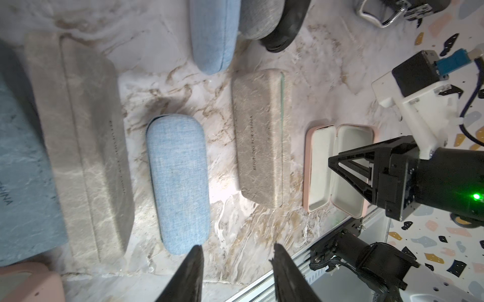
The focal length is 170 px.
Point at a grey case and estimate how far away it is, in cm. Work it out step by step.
Position in the image: (261, 136)
Edge pixels: (258, 203), (262, 70)
Size in pixels = sqrt((262 - 258)^2 + (203 - 70)^2) = 133 px
True size: about 15.8 cm
Depth = focal length * true size / size in pixels = 170 * 15.8 / 133 = 20.2 cm
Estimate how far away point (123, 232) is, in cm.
14.9
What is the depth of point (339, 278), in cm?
51.7
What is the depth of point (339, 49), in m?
0.298
